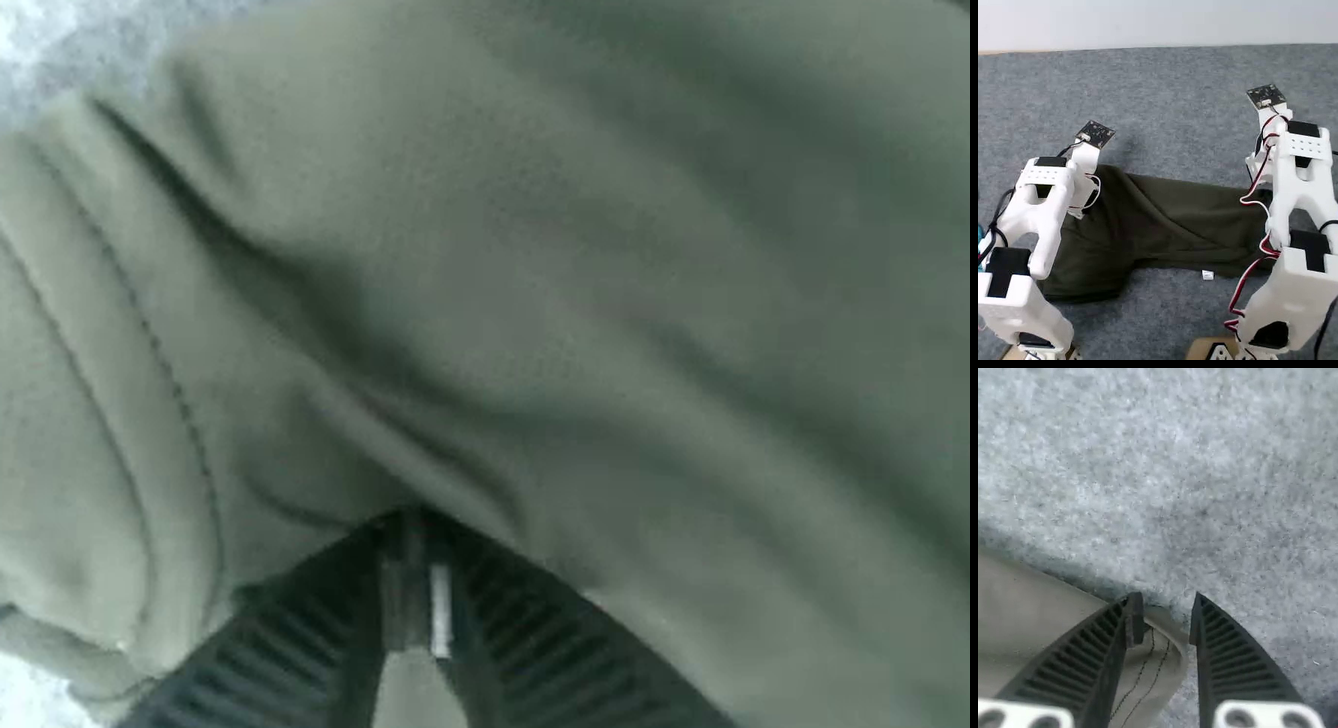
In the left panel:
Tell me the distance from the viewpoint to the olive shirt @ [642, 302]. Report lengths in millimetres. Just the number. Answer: 138
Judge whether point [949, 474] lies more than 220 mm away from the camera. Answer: no
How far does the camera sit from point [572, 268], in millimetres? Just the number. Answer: 136
